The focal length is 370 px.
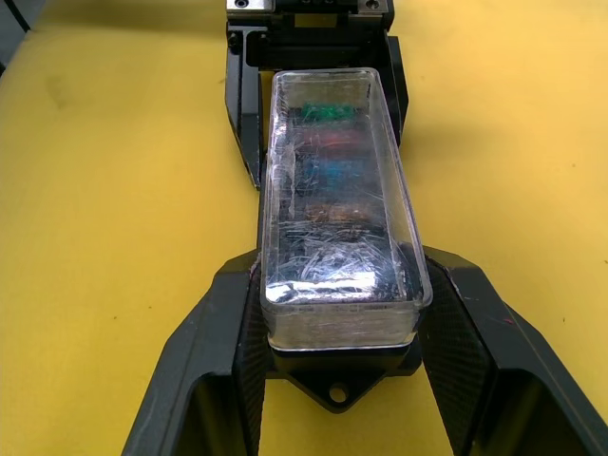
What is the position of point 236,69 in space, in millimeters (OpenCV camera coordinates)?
(-29, -69, 164)

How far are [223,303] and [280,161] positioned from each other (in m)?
0.05

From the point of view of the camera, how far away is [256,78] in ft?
0.53

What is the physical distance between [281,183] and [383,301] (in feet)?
0.15

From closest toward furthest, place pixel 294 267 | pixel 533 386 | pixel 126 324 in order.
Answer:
pixel 533 386, pixel 294 267, pixel 126 324

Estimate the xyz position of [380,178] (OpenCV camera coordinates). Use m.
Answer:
(0.022, -0.014, 0.105)

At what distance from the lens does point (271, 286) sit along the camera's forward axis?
79mm

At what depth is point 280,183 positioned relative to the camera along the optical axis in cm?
10.4

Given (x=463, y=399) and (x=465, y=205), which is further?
(x=465, y=205)

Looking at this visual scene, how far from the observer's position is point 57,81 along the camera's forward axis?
19.2cm

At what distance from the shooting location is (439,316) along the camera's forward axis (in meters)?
0.08

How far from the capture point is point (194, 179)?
0.16 metres

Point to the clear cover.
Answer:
[337,208]

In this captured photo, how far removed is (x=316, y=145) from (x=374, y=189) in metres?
0.03

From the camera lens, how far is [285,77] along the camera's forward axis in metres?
0.13

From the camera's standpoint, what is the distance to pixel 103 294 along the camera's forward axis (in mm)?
128

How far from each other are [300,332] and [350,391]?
2.9cm

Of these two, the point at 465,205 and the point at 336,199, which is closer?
the point at 336,199
